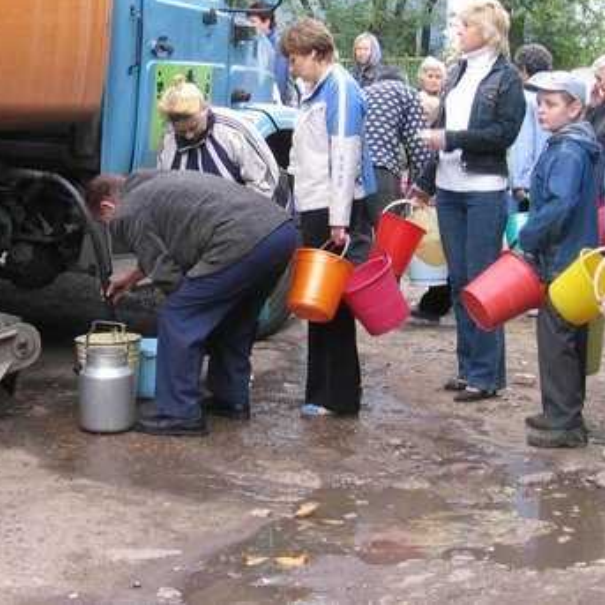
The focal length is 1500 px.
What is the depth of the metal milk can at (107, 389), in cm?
642.2
